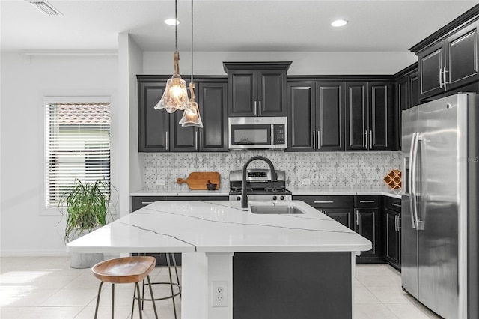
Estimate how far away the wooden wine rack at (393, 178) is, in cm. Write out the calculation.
Edges: (393, 169), (393, 190)
Physical size ≈ 26.5 cm
Size in the image = 190 − 169 = 21 px
Focal length ≈ 370 px
Depth = focal length × physical size / size in the image = 370 × 26.5 / 21 = 466.9 cm
